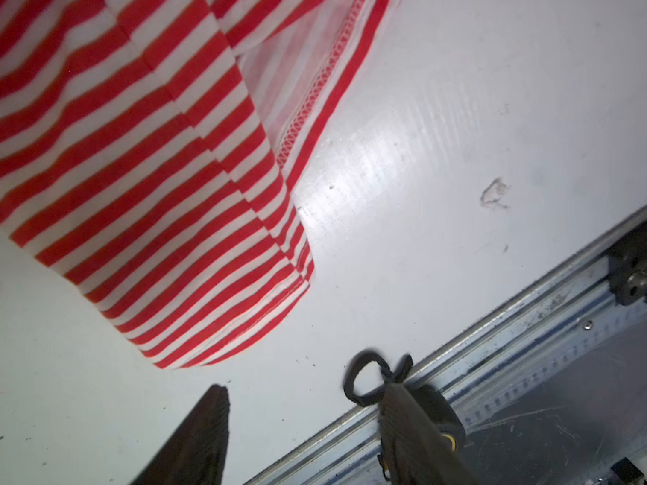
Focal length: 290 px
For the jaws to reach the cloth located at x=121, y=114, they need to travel 6.4 centimetres left, 7.9 centimetres up and 4.8 centimetres forward.
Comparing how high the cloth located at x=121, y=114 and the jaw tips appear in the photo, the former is higher.
